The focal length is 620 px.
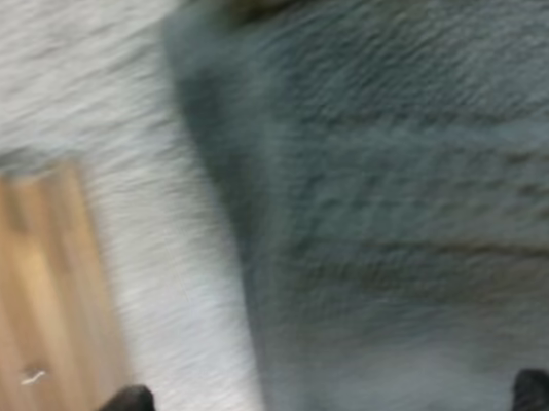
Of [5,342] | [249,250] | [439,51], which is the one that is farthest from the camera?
[5,342]

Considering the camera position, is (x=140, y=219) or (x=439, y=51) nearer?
(x=439, y=51)

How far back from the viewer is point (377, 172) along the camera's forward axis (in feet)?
0.429

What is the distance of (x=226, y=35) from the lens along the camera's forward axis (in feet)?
0.416

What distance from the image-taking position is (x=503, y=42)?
114mm

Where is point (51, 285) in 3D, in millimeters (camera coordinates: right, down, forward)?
(-57, 21, 165)

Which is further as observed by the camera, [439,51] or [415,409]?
[415,409]

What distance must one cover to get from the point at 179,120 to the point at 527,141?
7.2 cm

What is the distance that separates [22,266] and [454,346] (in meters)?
0.110

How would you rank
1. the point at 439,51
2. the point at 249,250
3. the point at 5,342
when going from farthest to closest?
the point at 5,342 > the point at 249,250 > the point at 439,51

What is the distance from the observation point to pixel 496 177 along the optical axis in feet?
0.410

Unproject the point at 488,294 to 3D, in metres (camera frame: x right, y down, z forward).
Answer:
(0.048, 0.020, 0.137)

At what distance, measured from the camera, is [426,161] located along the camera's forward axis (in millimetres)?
127

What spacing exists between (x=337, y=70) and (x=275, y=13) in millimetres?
16

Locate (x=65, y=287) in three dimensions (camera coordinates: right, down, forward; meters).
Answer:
(-0.053, 0.021, 0.164)

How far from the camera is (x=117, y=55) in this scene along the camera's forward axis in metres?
0.136

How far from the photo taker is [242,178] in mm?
140

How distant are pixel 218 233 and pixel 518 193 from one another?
6.8 centimetres

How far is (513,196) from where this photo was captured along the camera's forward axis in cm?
12.6

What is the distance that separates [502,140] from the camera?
0.121m

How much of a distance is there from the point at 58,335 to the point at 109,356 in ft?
0.048

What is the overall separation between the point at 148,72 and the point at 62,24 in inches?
0.79
